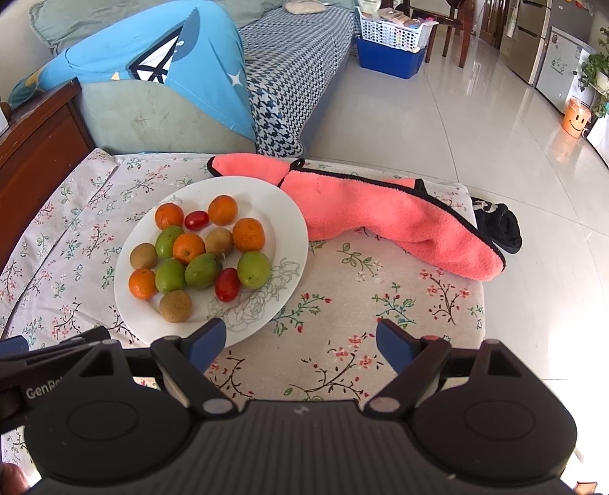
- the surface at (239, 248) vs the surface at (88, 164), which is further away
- The surface at (88, 164)
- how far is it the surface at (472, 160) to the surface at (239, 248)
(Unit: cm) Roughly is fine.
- Approx. 102 centimeters
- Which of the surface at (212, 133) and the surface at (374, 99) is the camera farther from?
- The surface at (374, 99)
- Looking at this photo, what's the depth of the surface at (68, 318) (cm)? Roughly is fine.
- Approx. 24 centimeters
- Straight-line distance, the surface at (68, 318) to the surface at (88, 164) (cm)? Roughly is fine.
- Approx. 28 centimeters
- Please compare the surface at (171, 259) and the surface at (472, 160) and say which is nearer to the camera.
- The surface at (171, 259)
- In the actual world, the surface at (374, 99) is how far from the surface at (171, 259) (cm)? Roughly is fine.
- Approx. 128 centimeters
